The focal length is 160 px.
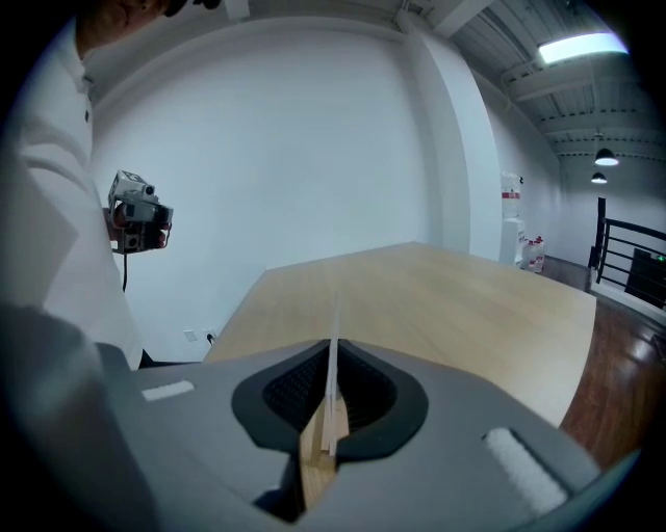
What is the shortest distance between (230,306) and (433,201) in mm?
1588

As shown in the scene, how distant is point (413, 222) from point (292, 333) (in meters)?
1.03

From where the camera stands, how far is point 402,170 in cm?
89.4

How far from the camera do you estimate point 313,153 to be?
0.78m

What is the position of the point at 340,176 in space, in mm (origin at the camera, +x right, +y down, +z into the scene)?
(36, -509, 840)

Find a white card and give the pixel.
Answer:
[333,343]

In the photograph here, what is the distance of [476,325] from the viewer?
0.23 metres

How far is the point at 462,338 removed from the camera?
0.22 m

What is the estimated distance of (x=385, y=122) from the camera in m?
0.79

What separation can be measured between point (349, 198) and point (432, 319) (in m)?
0.79

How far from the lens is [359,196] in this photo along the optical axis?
892 mm

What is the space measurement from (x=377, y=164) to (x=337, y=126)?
334 mm

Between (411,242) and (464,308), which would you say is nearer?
(464,308)

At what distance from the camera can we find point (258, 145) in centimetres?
70.7

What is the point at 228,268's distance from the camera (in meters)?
0.85

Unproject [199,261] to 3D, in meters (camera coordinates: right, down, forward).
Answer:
(-0.838, -0.017, 0.800)

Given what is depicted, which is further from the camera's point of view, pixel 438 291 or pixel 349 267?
pixel 349 267

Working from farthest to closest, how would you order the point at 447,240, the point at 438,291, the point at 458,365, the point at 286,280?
the point at 447,240, the point at 286,280, the point at 438,291, the point at 458,365
